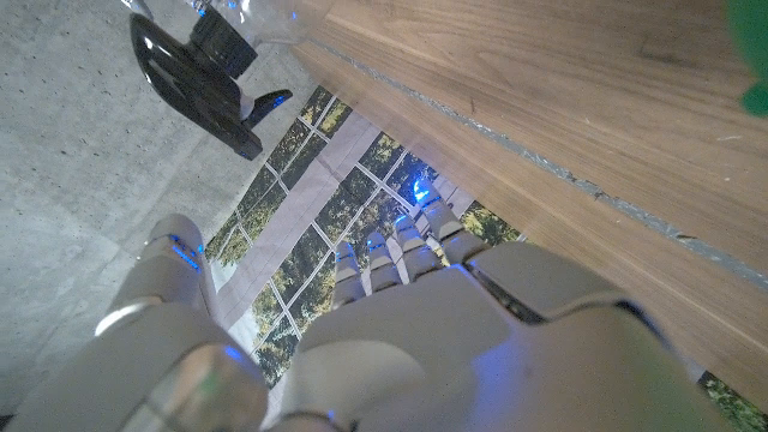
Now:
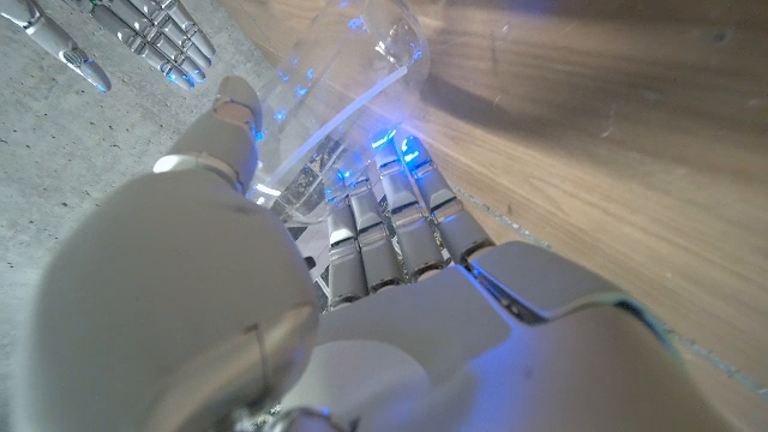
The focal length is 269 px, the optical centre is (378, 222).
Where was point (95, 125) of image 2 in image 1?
[83, 70]
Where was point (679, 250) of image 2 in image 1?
[588, 83]
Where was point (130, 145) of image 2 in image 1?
[120, 92]
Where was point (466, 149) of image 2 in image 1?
[429, 41]
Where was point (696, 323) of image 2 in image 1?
[615, 172]
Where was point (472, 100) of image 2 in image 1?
out of view
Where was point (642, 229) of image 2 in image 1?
[562, 73]
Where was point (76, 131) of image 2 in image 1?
[65, 76]
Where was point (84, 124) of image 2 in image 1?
[73, 68]
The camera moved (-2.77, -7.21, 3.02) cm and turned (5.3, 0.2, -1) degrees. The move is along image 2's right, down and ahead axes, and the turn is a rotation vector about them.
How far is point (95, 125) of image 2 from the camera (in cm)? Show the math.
Same point in image 1: (83, 70)
Lens distortion: small, but non-square pixels can throw off triangulation
Depth ≈ 61.4 cm
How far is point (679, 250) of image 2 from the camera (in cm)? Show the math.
Same point in image 1: (588, 83)
Lens distortion: small, but non-square pixels can throw off triangulation
Depth ≈ 13.8 cm
